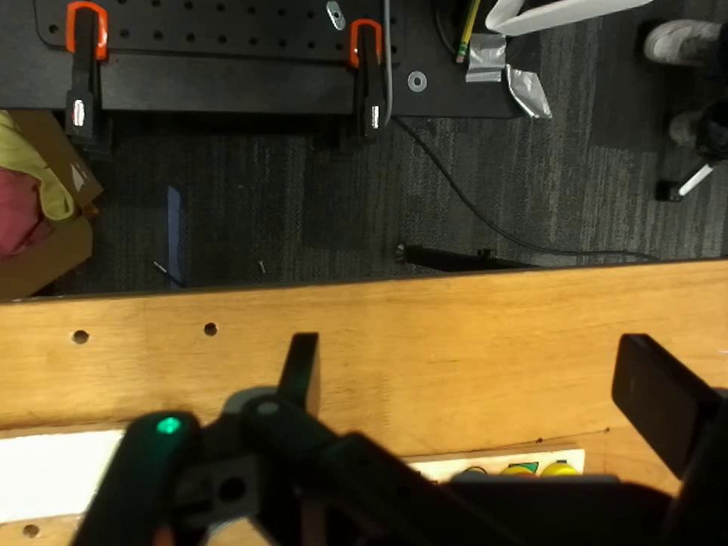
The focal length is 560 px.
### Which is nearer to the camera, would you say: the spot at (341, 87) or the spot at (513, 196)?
The spot at (341, 87), by the look of it.

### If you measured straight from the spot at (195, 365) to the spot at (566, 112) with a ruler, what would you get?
Just about 1472mm.

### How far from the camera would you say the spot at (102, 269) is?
1262mm from the camera.

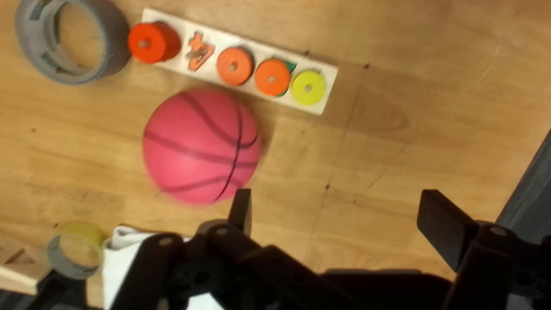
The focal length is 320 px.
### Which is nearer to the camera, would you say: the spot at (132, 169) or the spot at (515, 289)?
The spot at (515, 289), by the look of it.

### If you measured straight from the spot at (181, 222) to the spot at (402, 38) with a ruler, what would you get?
Just about 363mm.

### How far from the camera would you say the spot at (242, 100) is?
373mm from the camera.

